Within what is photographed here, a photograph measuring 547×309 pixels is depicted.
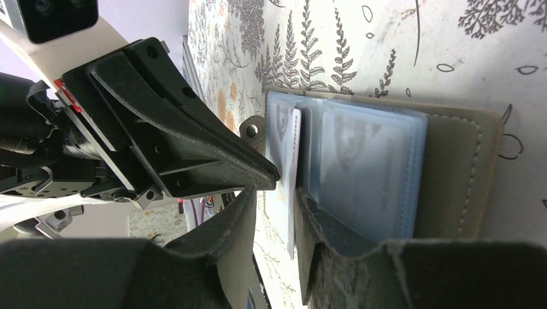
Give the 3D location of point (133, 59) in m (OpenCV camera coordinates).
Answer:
(-0.086, -0.060, 0.167)

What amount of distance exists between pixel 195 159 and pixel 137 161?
0.144ft

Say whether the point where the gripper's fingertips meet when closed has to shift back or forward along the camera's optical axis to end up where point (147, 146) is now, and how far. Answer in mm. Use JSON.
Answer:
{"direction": "forward", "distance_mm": 28}

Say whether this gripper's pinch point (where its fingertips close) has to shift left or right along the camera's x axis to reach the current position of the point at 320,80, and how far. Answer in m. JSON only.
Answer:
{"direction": "right", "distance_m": 0.024}

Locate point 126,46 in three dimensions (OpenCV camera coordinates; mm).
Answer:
(-93, -70, 172)

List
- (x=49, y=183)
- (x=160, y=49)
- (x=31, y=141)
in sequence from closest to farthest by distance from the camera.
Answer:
1. (x=160, y=49)
2. (x=31, y=141)
3. (x=49, y=183)

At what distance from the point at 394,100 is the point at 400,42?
0.067ft

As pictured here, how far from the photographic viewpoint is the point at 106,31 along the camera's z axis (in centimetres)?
17.3

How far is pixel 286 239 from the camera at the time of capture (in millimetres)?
182

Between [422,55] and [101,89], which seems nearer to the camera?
[422,55]

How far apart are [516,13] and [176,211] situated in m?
2.47

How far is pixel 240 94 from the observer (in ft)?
0.88

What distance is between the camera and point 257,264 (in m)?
0.27

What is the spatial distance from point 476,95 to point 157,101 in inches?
6.13

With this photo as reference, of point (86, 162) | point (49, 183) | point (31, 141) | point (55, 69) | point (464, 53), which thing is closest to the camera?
point (464, 53)

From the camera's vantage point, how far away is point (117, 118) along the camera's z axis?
0.17 m

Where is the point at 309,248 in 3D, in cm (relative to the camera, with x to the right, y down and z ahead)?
(1.0, 2.7, 8.4)

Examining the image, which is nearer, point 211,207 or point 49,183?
point 49,183

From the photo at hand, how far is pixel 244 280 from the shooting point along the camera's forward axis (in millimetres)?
99

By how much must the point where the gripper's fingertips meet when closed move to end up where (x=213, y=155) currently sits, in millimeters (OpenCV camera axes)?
(-38, -20, 25)

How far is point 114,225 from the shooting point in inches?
83.05

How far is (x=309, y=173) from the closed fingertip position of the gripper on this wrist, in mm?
21

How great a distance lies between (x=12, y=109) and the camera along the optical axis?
182mm

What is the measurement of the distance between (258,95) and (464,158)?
0.556ft

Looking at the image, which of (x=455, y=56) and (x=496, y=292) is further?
(x=455, y=56)

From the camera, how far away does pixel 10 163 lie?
0.21 m

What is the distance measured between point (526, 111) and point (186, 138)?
150 millimetres
